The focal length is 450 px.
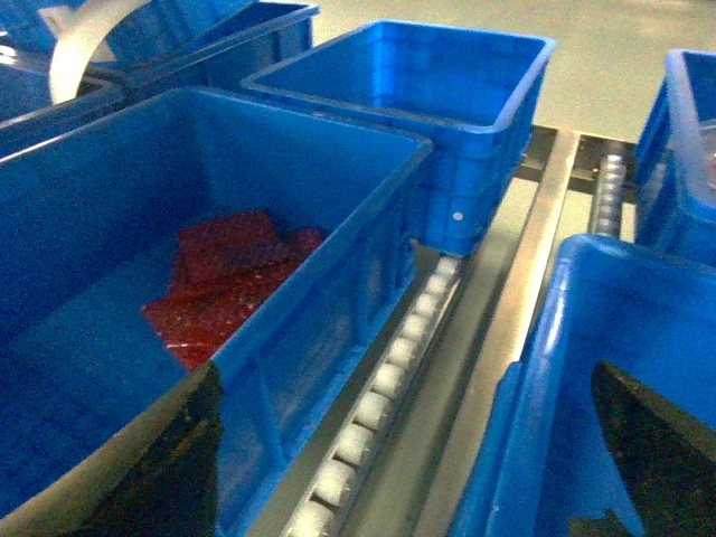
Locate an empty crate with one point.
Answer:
[449, 91]

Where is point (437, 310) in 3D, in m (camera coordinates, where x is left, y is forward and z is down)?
(-0.079, 0.515, 0.037)

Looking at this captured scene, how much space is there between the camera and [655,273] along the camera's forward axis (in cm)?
29.1

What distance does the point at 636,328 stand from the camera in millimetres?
322

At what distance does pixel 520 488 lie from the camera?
0.577 feet

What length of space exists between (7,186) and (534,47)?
760mm

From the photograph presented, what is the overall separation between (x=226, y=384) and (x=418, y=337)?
0.27 meters

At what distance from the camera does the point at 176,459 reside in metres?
0.08

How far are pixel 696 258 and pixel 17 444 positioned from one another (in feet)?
1.96

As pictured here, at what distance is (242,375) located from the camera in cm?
25.7

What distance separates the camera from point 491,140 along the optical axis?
1.486ft

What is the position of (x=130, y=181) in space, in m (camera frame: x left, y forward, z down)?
(0.272, 0.514, -0.110)

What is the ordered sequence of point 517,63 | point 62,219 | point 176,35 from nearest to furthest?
point 62,219, point 176,35, point 517,63

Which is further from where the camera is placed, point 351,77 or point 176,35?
point 351,77

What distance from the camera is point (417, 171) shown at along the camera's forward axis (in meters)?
0.43

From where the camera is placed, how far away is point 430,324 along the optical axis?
499 mm

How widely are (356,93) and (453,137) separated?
1.394ft

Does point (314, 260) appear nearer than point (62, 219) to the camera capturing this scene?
Yes
